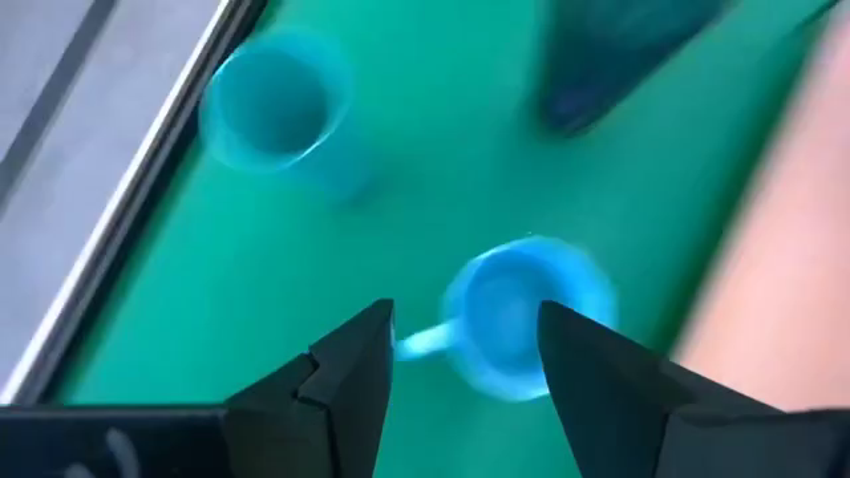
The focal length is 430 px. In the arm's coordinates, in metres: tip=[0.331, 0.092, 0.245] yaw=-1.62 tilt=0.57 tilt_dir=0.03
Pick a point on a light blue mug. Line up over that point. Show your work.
Light blue mug: at (485, 343)
Where the gripper would land: (458, 332)
Offset right in the picture ~ 0.016 m
Offset up in the picture ~ -0.008 m
Picture right, in the arm's axes = (cos(yaw), sin(yaw)) = (cos(-1.62), sin(-1.62)) = (-0.049, -0.999)
Picture up, in the arm's axes = (-sin(yaw), cos(yaw)) = (0.999, -0.049)
Move = offset right * picture right + offset up * picture up = 0.016 * (-0.049, -0.999) + (-0.008) * (0.999, -0.049) = (-0.009, -0.016) m
Goal = tip + move = (0.331, 0.092) + (-0.009, -0.016) = (0.322, 0.076) m
Length of the move = sqrt((-0.009)**2 + (-0.016)**2) = 0.018 m
Lined up already (within 0.02 m)? 0.018 < 0.02, so yes
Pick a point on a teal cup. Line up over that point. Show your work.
Teal cup: at (275, 104)
Where the gripper would land: (458, 332)
Offset right in the picture ~ -0.114 m
Offset up in the picture ~ 0.139 m
Picture right, in the arm's axes = (cos(yaw), sin(yaw)) = (cos(-1.62), sin(-1.62)) = (-0.049, -0.999)
Picture up, in the arm's axes = (-sin(yaw), cos(yaw)) = (0.999, -0.049)
Move = offset right * picture right + offset up * picture up = -0.114 * (-0.049, -0.999) + 0.139 * (0.999, -0.049) = (0.144, 0.107) m
Goal = tip + move = (0.331, 0.092) + (0.144, 0.107) = (0.475, 0.199) m
Length of the move = sqrt(0.144**2 + 0.107**2) = 0.179 m
Lined up already (within 0.02 m)? 0.179 >= 0.02, so no
